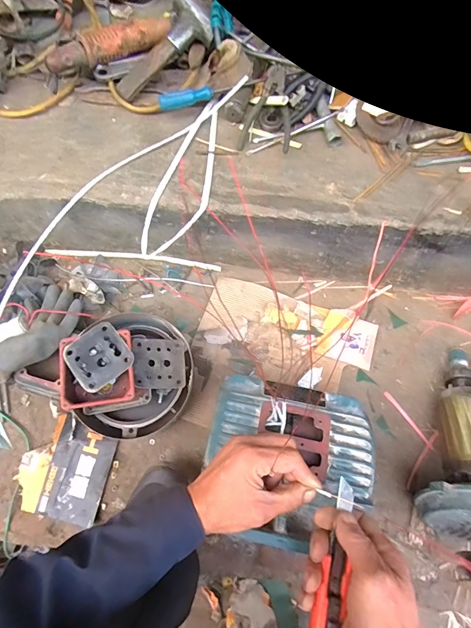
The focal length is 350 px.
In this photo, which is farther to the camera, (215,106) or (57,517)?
(215,106)

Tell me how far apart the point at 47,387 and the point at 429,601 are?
2.201 ft

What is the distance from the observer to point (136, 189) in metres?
0.573

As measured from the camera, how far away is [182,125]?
625mm

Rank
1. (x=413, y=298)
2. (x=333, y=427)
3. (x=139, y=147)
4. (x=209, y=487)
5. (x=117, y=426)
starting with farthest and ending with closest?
(x=413, y=298) > (x=139, y=147) > (x=117, y=426) > (x=333, y=427) > (x=209, y=487)

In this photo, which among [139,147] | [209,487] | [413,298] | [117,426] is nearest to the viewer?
[209,487]

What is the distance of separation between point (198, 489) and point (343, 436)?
189mm

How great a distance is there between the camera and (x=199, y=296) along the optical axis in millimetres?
687

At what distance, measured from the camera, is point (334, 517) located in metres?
0.329

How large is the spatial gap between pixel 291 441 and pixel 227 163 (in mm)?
446

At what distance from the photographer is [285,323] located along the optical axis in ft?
2.162

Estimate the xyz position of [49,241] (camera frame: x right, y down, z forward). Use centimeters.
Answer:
(-36.9, -14.3, 69.6)

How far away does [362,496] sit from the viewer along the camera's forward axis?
404 mm

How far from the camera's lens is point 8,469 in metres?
0.576

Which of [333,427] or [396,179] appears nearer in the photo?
[333,427]

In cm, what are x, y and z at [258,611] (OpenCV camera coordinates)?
(4.2, 54.3, 62.8)

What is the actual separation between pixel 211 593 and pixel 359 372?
497 mm

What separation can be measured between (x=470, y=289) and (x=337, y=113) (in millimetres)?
413

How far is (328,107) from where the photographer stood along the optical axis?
620 millimetres

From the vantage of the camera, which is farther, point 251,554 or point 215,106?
point 215,106

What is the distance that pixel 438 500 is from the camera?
0.456m

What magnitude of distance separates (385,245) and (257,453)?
431mm

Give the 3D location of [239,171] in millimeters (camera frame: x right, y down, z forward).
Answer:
(5, -229, 585)
